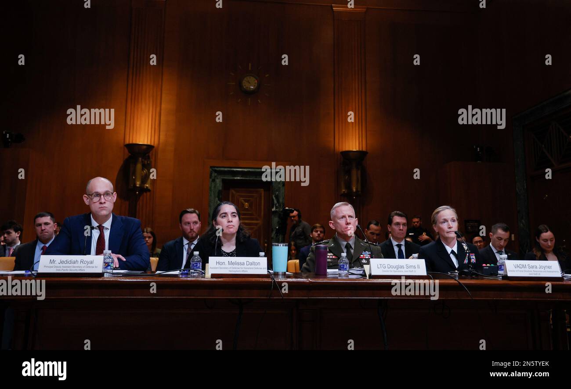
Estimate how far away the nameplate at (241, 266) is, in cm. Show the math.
Opposite edges: (206, 266), (267, 266)
True size across the line of sight ≈ 27.6 cm
Apparent size = 267 - 206 = 61 px
Focal length ≈ 480 px
Depth = focal length * true size / apparent size = 480 * 27.6 / 61 = 217.2 cm
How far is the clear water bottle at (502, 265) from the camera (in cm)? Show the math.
Opposite edges: (503, 253), (500, 275)
True size across the line of sight ≈ 14.2 cm
Apparent size = sqrt((503 - 500)^2 + (275 - 253)^2) = 22 px
Depth = focal length * true size / apparent size = 480 * 14.2 / 22 = 309.8 cm
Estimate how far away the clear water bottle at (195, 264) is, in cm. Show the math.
Opposite edges: (196, 251), (195, 277)
True size across the line of sight ≈ 14.8 cm
Apparent size = sqrt((196 - 195)^2 + (277 - 251)^2) = 26 px
Depth = focal length * true size / apparent size = 480 * 14.8 / 26 = 273.2 cm
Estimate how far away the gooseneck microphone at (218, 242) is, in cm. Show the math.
Opposite edges: (219, 225), (218, 254)
True size across the line of sight ≈ 18.2 cm
Apparent size = sqrt((219 - 218)^2 + (254 - 225)^2) = 29 px
Depth = focal length * true size / apparent size = 480 * 18.2 / 29 = 301.2 cm
